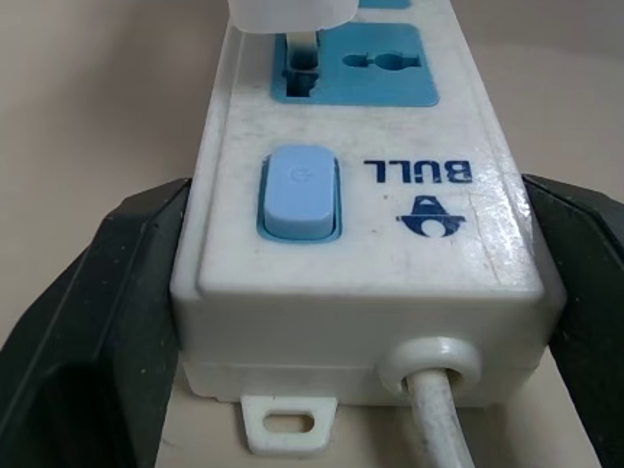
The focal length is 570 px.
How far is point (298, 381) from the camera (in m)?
0.093
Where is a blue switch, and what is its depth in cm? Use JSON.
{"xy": [300, 190], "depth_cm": 8.9}
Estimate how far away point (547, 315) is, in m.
0.080
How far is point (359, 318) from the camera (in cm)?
8.1
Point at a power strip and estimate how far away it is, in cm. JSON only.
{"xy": [435, 277], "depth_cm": 8.1}
